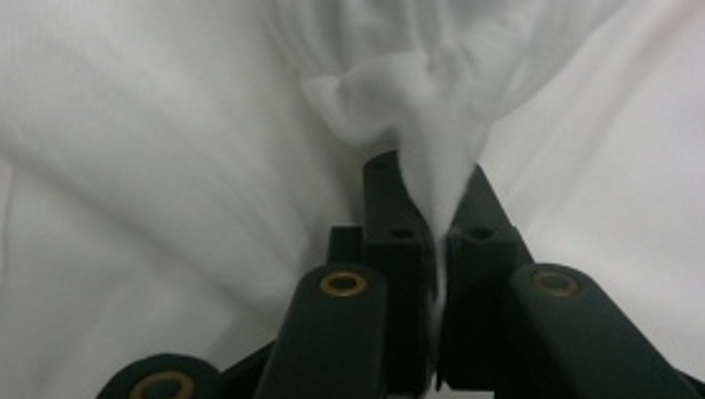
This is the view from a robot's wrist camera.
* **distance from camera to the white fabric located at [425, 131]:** 10 cm
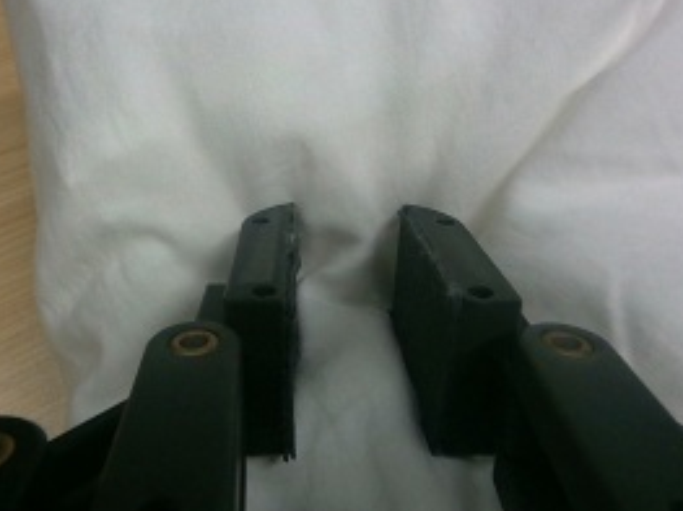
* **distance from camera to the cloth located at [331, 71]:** 12 cm
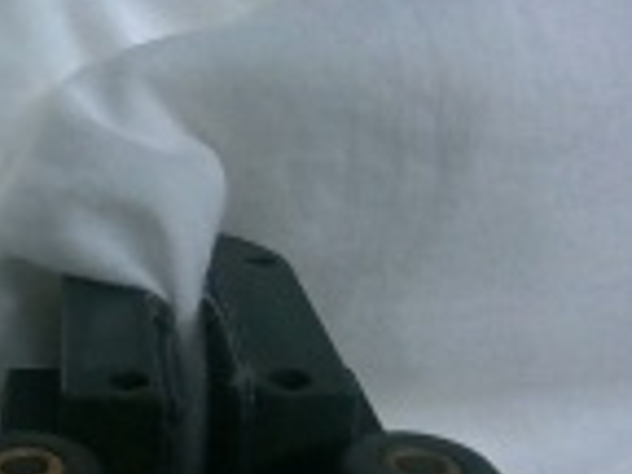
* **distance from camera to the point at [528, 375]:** 15 cm
